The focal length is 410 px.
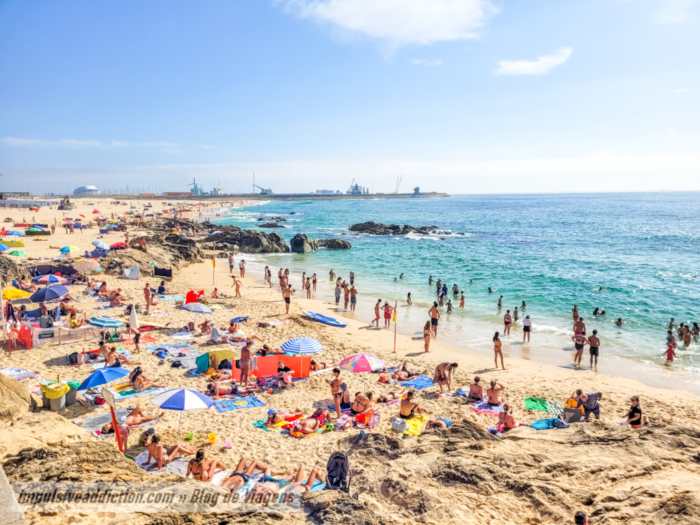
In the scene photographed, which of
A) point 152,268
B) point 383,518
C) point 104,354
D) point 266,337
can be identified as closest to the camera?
point 383,518

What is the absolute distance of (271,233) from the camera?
4212cm

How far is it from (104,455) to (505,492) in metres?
5.63

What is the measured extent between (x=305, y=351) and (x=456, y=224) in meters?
69.0

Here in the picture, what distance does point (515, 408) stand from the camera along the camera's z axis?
10000 mm

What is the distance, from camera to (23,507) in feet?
13.9

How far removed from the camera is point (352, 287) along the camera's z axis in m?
20.7

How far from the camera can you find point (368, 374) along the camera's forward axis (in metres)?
12.0

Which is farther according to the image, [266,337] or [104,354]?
[266,337]

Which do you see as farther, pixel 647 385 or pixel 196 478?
pixel 647 385

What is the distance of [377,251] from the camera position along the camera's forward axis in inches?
1625

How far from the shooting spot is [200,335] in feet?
46.7

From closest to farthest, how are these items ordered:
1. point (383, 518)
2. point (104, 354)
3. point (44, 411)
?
1. point (383, 518)
2. point (44, 411)
3. point (104, 354)

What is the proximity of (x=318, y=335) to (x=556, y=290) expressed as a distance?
16.5m

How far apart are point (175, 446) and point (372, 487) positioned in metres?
3.74

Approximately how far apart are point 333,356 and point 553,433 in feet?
23.1

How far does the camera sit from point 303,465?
729cm

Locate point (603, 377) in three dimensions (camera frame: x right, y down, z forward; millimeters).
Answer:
(7808, 3541, 12617)

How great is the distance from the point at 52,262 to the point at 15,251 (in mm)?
2294

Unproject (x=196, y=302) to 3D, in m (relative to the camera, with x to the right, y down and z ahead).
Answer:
(-6.26, 1.63, 16.73)

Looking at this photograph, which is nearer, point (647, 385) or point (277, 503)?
point (277, 503)

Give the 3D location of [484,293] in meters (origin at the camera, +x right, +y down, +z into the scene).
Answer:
(8.05, 1.86, 24.59)

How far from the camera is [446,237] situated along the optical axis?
53.6m
